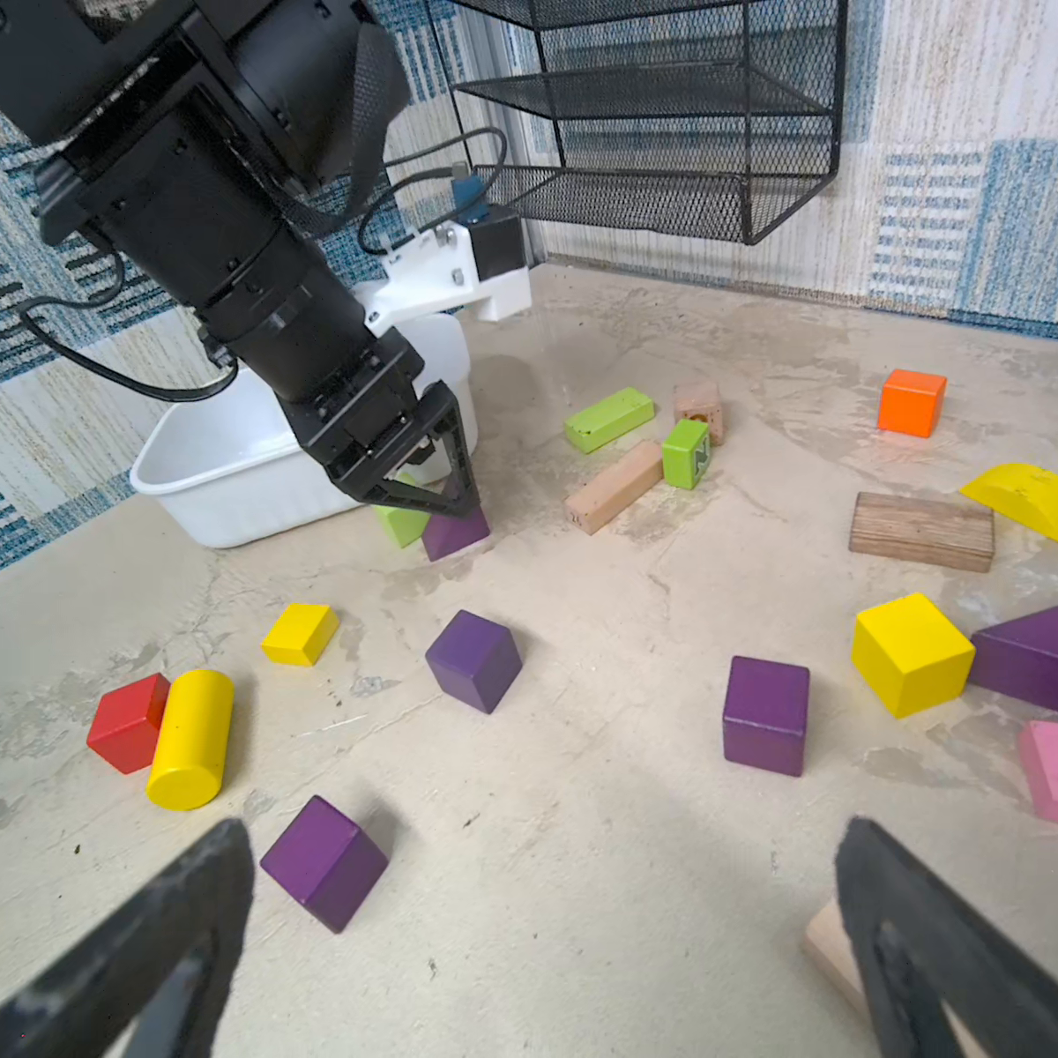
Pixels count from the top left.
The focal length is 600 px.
Question: The purple cube at <324, 861> — how wide is it in reality? Reply in plain English.
Answer: That'd be about 1.6 inches.

Question: Report the point-to-point distance between the purple cube at <324, 861> and the white storage bin at <259, 475>. Reply in plain English.
Answer: About 9.8 inches apart.

Question: Of the white storage bin and the yellow cube at <912, 655>, which has the smaller depth? Reply in plain English.
Answer: The yellow cube sits closer.

